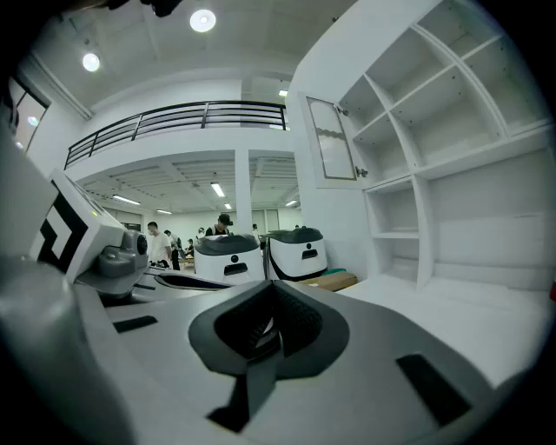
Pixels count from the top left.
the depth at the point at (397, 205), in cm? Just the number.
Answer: 62.2
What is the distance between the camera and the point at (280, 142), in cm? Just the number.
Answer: 203.7
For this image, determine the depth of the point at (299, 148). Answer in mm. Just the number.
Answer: 1881
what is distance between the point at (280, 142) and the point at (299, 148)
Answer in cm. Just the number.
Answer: 37.7
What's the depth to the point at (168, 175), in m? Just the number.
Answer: 2.452
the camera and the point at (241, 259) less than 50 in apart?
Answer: yes
